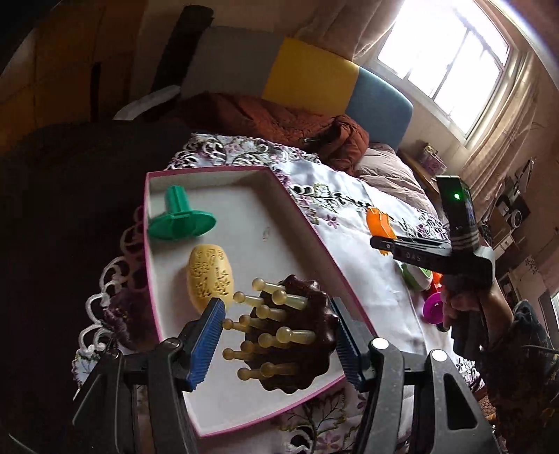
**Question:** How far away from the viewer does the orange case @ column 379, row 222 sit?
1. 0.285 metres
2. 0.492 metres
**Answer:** 1

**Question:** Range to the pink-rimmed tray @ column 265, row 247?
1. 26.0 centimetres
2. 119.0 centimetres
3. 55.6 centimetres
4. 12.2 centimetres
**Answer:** 1

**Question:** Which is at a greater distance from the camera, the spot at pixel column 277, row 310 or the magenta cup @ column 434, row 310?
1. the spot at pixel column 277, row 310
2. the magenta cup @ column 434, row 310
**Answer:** 2

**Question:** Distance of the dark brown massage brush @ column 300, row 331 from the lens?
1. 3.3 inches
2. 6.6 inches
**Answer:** 1

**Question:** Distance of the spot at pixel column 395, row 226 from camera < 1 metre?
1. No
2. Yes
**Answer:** 2

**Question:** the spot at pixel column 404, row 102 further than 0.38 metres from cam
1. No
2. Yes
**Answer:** 2

